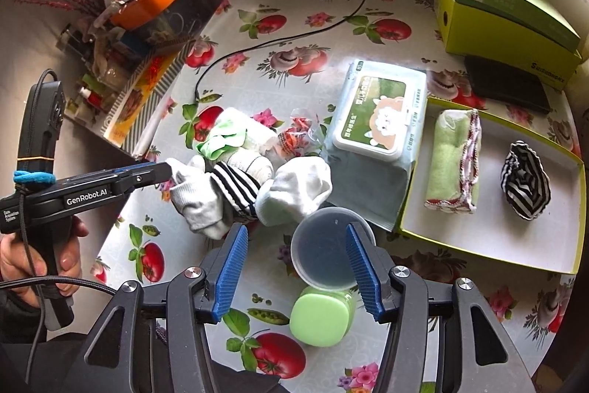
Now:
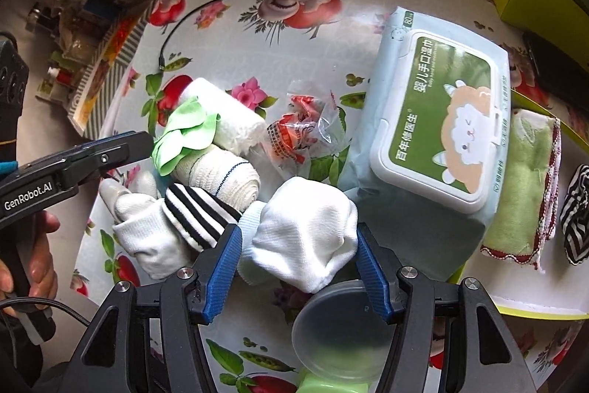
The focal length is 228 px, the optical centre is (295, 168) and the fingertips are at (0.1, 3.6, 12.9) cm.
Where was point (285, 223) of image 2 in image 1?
[289, 173]
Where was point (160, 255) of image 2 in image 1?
[204, 207]
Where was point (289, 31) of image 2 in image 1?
[292, 78]
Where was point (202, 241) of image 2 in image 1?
[236, 197]
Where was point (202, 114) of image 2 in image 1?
[235, 129]
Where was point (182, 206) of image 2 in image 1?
[225, 174]
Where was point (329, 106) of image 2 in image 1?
[315, 122]
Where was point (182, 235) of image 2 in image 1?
[223, 193]
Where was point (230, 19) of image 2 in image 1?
[250, 67]
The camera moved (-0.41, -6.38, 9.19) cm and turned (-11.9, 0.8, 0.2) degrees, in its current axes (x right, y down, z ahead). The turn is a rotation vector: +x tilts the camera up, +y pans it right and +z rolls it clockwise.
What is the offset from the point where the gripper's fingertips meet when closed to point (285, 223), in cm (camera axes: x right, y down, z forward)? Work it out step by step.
Match in image 1: (289, 173)
Lens distortion: small
Without the rotation = (289, 173) rotated by (11.9, -0.8, -0.2) degrees = (286, 125)
Disparity in y = 125 - 223 = -98 px
Pixels from centre = 125 - 168 = -43 px
Depth = (focal length * move down - pixels from centre * move ahead) / disparity = (228 * (-6.38) - (-43) * 9.19) / (-98) = (-1454.64 - (-395.17)) / (-98) = -1059.47 / (-98) = 10.8 cm
Right of the camera = (x - centre x) * depth / focal length = (285 - 295) * 10.8 / 228 = -0.5 cm
Down from the camera = (y - centre y) * depth / focal length = (223 - 168) * 10.8 / 228 = 2.6 cm
From the fingertips = (right, down, depth) - fingertips = (-0.5, 2.6, 10.8) - (0.1, 3.6, 12.9) = (-0.6, -1.0, -2.1) cm
Between the fingers? maybe
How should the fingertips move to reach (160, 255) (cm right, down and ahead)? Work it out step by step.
Match in image 1: (204, 207)
Lens distortion: too large to triangulate
Estimated depth: about 12.8 cm
Right of the camera: about -9.2 cm
Down from the camera: about 5.9 cm
From the fingertips = (right, down, depth) - fingertips = (-9.2, 5.9, 12.8) - (0.1, 3.6, 12.9) = (-9.3, 2.3, -0.1) cm
Between the fingers? no
